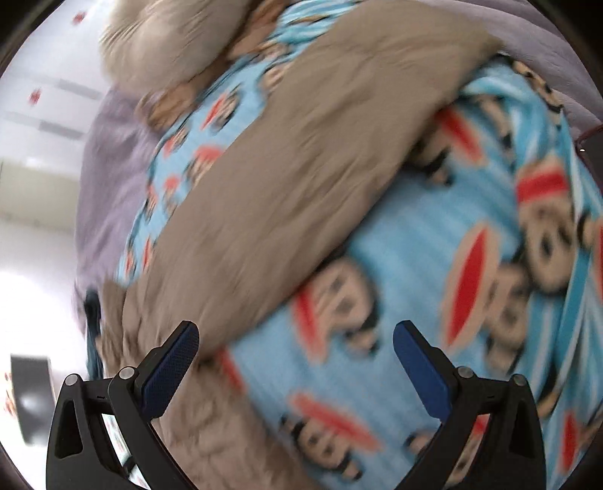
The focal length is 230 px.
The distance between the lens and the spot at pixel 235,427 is 15 centimeters.
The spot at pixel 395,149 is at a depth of 13 centimeters.
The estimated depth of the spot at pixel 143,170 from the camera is 45 centimeters.
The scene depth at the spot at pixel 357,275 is 15 centimeters.
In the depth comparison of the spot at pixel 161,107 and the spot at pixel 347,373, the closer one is the spot at pixel 347,373.
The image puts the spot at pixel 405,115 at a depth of 12 centimeters.
